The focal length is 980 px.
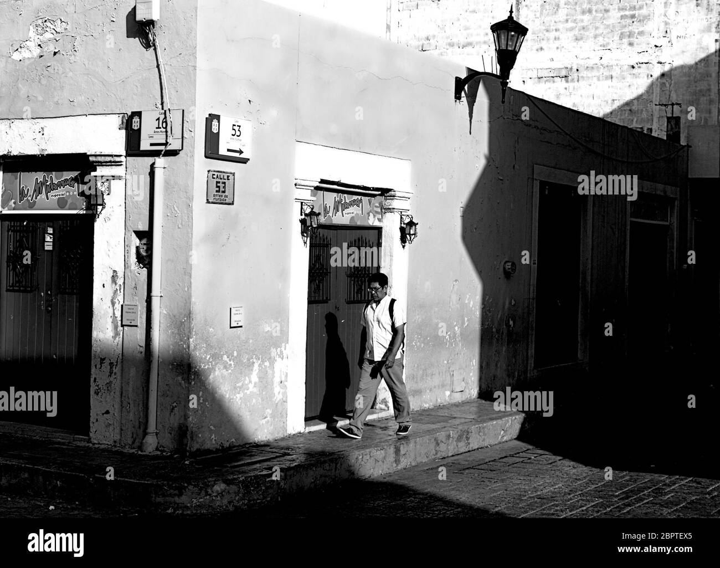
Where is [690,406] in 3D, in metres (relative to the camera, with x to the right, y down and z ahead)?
(4.87, 1.80, 14.41)

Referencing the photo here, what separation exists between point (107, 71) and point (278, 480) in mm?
4221

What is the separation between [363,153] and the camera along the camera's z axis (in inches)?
435

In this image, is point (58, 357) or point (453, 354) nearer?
point (58, 357)

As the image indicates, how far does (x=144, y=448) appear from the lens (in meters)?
8.97

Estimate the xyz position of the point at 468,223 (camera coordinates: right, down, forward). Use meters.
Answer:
(1.46, -0.81, 13.11)

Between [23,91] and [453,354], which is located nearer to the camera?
[23,91]

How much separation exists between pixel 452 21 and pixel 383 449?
52.7ft

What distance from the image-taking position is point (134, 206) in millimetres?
9258

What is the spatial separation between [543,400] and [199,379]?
648 centimetres

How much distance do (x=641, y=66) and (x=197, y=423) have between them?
16.3 metres

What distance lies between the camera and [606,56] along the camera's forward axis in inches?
870

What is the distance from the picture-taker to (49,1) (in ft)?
32.0

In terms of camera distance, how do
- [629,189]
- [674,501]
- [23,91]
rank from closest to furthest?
[674,501] < [23,91] < [629,189]

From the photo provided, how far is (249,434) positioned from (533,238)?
259 inches

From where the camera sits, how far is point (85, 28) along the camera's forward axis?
9500 mm

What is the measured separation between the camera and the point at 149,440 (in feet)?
29.5

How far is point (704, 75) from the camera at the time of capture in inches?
859

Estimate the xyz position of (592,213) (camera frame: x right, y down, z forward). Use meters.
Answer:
(3.92, -1.18, 16.48)

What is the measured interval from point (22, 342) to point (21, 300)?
0.44 metres

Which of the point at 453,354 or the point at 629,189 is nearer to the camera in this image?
the point at 453,354

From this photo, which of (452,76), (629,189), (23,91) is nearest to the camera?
(23,91)

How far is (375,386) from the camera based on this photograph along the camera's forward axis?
10156mm
